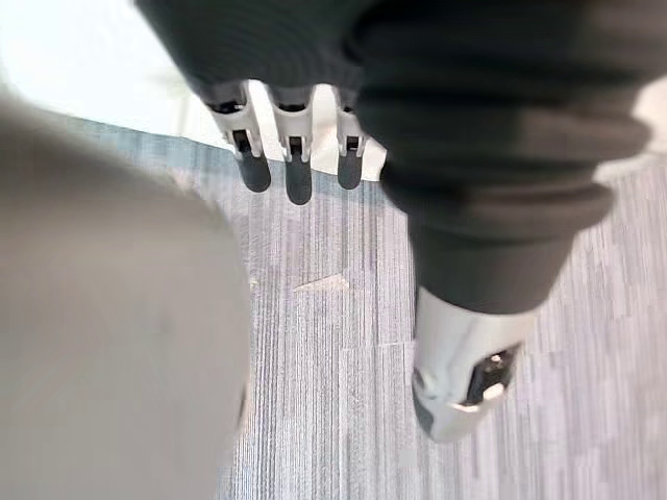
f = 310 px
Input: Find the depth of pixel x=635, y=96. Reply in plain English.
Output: Pixel x=635, y=96 lies at roughly 1.8 in from the camera.
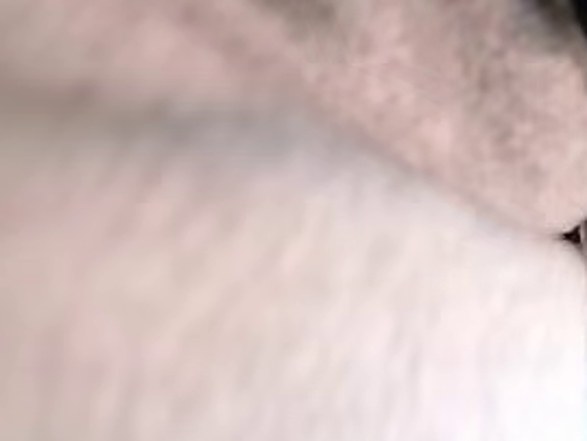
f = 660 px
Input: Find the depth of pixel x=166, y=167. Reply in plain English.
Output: Pixel x=166, y=167 lies at roughly 2.9 in from the camera.
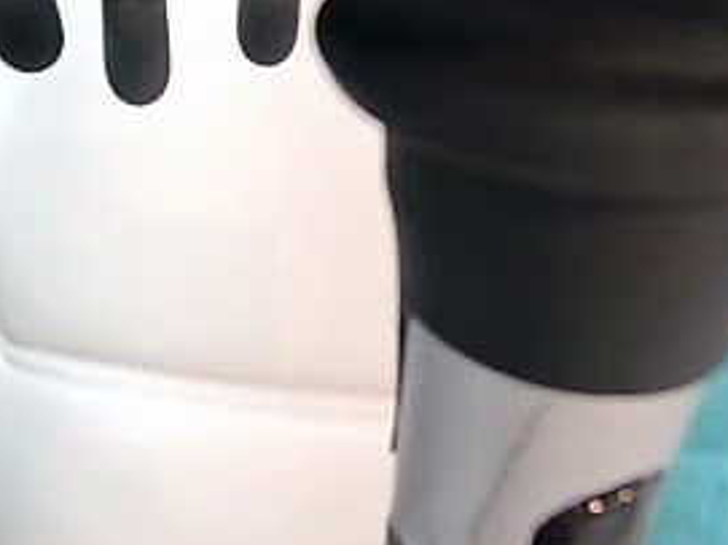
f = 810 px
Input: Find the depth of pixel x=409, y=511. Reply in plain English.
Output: Pixel x=409, y=511 lies at roughly 3.2 in from the camera.
